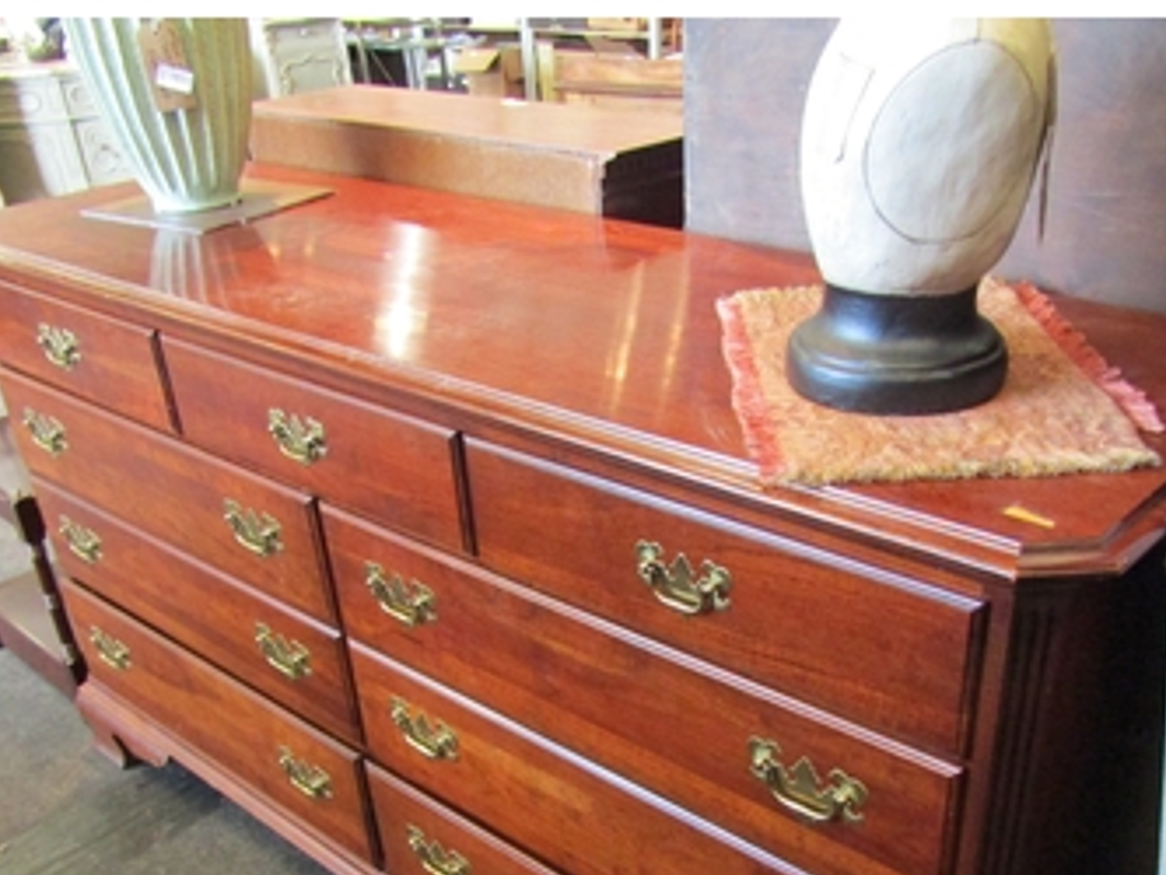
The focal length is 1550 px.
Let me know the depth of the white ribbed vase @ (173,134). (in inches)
78.0 inches.
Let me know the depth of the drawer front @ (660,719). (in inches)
59.2 inches.
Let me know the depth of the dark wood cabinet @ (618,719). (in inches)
61.0 inches.
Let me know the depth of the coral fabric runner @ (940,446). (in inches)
50.0 inches.
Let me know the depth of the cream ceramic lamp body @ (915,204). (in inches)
48.4 inches.
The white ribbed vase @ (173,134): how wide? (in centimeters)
27.8 centimeters.
